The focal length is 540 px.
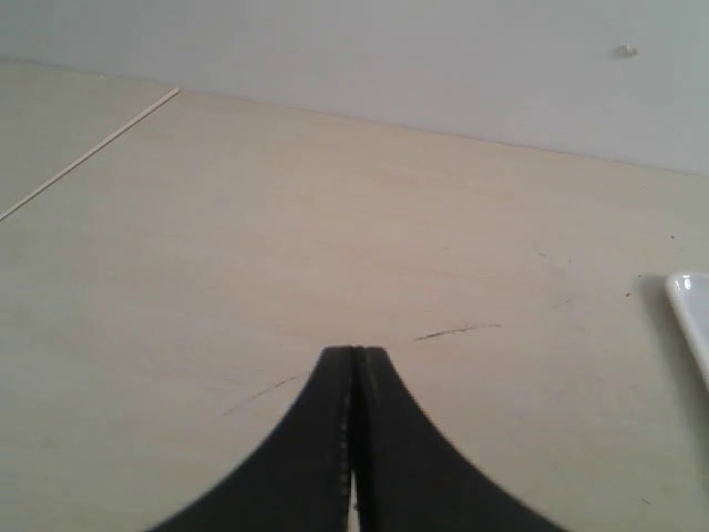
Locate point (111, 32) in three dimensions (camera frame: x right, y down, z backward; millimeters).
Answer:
(-296, -256, -676)

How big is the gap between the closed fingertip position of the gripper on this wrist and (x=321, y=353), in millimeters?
240

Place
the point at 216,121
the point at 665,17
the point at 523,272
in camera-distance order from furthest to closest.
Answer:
1. the point at 216,121
2. the point at 665,17
3. the point at 523,272

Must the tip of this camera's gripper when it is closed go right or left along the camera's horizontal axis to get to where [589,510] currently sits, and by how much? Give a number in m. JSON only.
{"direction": "right", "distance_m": 0.121}

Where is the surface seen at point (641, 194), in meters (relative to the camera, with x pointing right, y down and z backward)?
(0.309, -0.050, -0.587)

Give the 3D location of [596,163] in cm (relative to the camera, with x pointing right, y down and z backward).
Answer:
(28.6, -9.1, -64.3)

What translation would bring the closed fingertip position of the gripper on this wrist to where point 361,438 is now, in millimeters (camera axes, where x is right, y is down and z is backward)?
(0, 2, 25)

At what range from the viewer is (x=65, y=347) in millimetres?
340

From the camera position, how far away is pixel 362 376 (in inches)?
3.93

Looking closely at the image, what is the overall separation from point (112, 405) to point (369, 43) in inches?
18.55

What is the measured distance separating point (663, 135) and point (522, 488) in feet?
1.608

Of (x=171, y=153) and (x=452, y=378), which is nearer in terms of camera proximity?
(x=452, y=378)

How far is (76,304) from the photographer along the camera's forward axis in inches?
14.61

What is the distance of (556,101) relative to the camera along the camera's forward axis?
2.042 ft

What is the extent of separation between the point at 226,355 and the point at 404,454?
0.944ft

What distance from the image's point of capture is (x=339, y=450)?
7.7 cm

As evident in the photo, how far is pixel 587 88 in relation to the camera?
60.7 centimetres

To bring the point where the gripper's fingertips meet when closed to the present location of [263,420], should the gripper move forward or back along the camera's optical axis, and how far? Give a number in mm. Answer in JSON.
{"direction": "forward", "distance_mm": 191}

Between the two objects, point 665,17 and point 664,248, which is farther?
point 665,17

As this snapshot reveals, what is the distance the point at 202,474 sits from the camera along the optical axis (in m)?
0.281

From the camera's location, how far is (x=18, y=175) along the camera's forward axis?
0.497 meters

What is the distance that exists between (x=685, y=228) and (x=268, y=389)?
17.27 inches

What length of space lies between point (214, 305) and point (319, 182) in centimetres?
20.2

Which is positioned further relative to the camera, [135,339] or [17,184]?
[17,184]

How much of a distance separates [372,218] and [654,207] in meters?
0.300

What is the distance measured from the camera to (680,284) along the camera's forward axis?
0.446 meters

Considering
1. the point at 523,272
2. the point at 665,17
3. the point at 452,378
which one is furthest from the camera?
the point at 665,17
